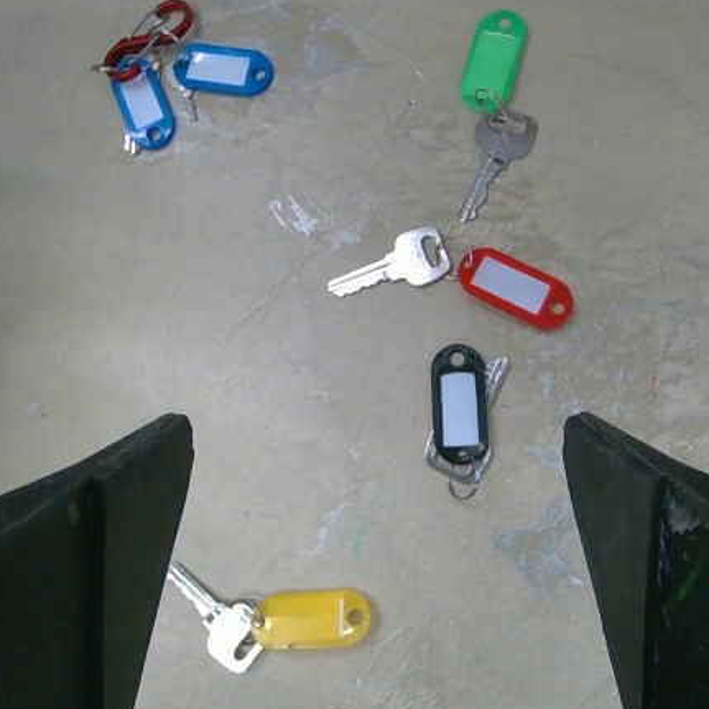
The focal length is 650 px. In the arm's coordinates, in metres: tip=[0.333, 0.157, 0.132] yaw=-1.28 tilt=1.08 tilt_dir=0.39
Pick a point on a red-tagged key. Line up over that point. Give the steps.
Red-tagged key: at (492, 277)
Spot straight below the gripper: (431, 448)
Error right in the image: about 0.027 m
Error up in the image: about 0.068 m
Image right, in the arm's axes = (cos(yaw), sin(yaw)) = (cos(-1.28), sin(-1.28)) = (0.287, -0.958)
Image up, in the arm's axes = (-sin(yaw), cos(yaw)) = (0.958, 0.287)
Move = error right * image right + error up * image up = 0.027 * (0.287, -0.958) + 0.068 * (0.958, 0.287) = (0.073, -0.006) m
New position = tip + move = (0.333, 0.157) + (0.073, -0.006) = (0.406, 0.151) m
Distance to move = sqrt(0.073^2 + (-0.006)^2) = 0.073 m
Lined up before moving (within 0.02 m)? 0.073 >= 0.02, so no
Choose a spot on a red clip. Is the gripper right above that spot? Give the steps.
Red clip: at (134, 46)
Spot straight below the gripper: (431, 448)
Error right in the image: about -0.139 m
Error up in the image: about 0.192 m
Image right, in the arm's axes = (cos(yaw), sin(yaw)) = (cos(-1.28), sin(-1.28)) = (0.287, -0.958)
Image up, in the arm's axes = (-sin(yaw), cos(yaw)) = (0.958, 0.287)
Move = error right * image right + error up * image up = -0.139 * (0.287, -0.958) + 0.192 * (0.958, 0.287) = (0.144, 0.188) m
New position = tip + move = (0.333, 0.157) + (0.144, 0.188) = (0.477, 0.345) m
Distance to move = sqrt(0.144^2 + 0.188^2) = 0.237 m
Lined up (within 0.02 m)? 0.237 >= 0.02, so no
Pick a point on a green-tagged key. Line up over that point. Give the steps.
Green-tagged key: at (489, 79)
Spot straight below the gripper: (431, 448)
Error right in the image: about 0.028 m
Error up in the image: about 0.157 m
Image right, in the arm's axes = (cos(yaw), sin(yaw)) = (cos(-1.28), sin(-1.28)) = (0.287, -0.958)
Image up, in the arm's axes = (-sin(yaw), cos(yaw)) = (0.958, 0.287)
Move = error right * image right + error up * image up = 0.028 * (0.287, -0.958) + 0.157 * (0.958, 0.287) = (0.158, 0.018) m
New position = tip + move = (0.333, 0.157) + (0.158, 0.018) = (0.491, 0.175) m
Distance to move = sqrt(0.158^2 + 0.018^2) = 0.159 m
Lined up before moving (within 0.02 m)? 0.159 >= 0.02, so no
